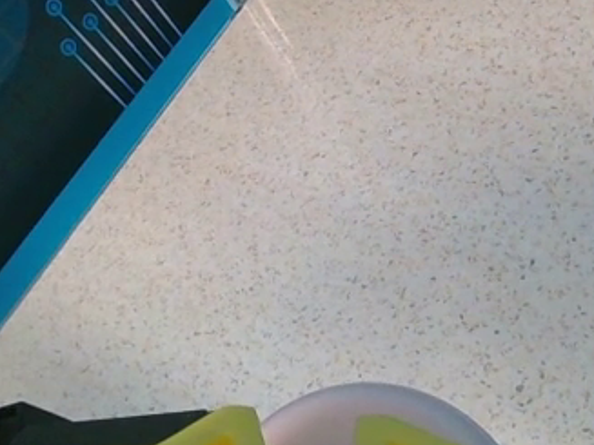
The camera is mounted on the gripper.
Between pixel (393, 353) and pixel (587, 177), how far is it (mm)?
Just about 176 millimetres.
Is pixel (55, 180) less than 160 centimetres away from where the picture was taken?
Yes
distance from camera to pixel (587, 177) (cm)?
Roughly 47.4 centimetres from the viewpoint.
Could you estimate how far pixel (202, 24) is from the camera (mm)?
Roughly 836 millimetres from the viewpoint.
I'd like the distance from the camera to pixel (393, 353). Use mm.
I'd estimate 469 millimetres.
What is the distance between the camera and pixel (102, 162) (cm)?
Estimated at 76.3 centimetres.
